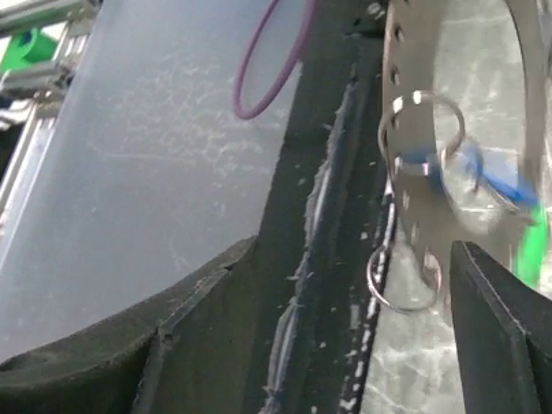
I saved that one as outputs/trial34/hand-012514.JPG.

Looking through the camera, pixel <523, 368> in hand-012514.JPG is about 7.2 centimetres away.
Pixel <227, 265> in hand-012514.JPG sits 12.9 centimetres from the camera.
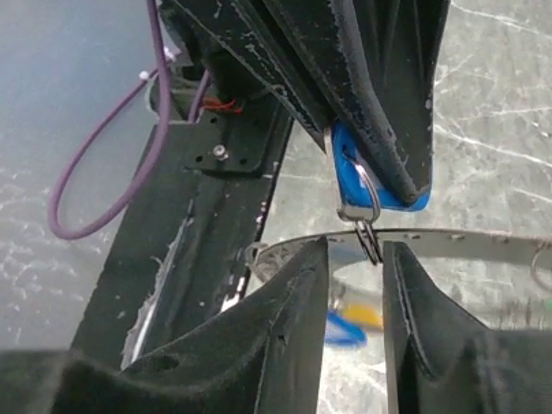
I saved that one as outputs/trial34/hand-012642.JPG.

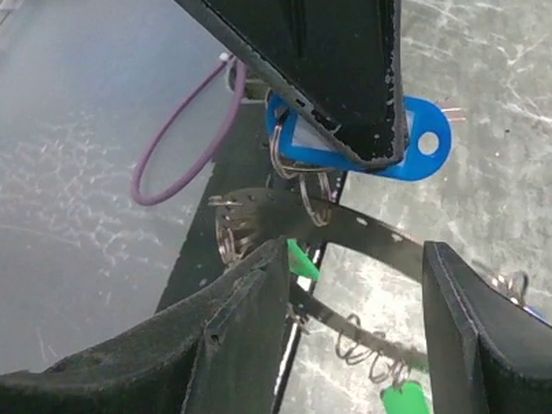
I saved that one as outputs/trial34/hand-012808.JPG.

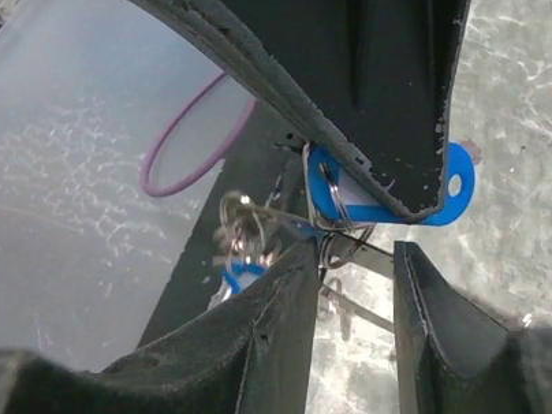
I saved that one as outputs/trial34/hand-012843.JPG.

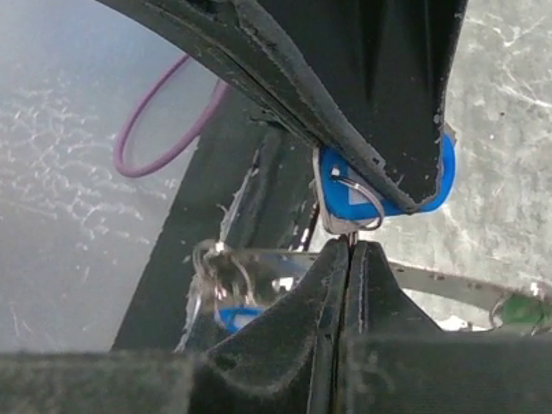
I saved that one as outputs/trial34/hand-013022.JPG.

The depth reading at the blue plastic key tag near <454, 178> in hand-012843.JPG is 14.7 centimetres.
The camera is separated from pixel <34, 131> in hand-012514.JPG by 79.1 centimetres.
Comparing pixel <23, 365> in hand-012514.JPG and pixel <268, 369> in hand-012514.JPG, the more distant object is pixel <268, 369> in hand-012514.JPG.
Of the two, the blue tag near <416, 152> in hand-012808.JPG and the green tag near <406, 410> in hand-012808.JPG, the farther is the green tag.
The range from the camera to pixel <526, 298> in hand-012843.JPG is 37.7 centimetres.
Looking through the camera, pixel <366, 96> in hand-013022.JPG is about 11.7 centimetres away.
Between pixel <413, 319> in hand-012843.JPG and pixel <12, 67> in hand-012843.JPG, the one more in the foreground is pixel <413, 319> in hand-012843.JPG.
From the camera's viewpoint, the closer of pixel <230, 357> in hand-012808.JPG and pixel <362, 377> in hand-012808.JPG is pixel <230, 357> in hand-012808.JPG.
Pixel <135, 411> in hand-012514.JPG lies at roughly 7.9 centimetres from the camera.
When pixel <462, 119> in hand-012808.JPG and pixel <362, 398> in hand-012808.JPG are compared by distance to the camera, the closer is pixel <362, 398> in hand-012808.JPG.
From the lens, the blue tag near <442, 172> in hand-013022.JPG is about 14.3 centimetres away.
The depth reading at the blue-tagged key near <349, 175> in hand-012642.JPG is 12.5 centimetres.
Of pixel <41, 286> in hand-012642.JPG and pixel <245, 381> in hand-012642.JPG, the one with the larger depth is pixel <41, 286> in hand-012642.JPG.
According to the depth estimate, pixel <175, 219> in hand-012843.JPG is 51.2 centimetres from the camera.
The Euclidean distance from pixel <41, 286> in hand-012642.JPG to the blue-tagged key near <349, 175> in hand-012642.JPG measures 43.1 centimetres.
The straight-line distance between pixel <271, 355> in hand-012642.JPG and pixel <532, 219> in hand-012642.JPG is 37.1 centimetres.
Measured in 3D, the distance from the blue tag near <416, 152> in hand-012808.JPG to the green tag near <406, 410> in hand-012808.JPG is 26.2 centimetres.
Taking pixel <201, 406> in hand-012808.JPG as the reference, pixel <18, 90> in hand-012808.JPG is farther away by 62.5 centimetres.
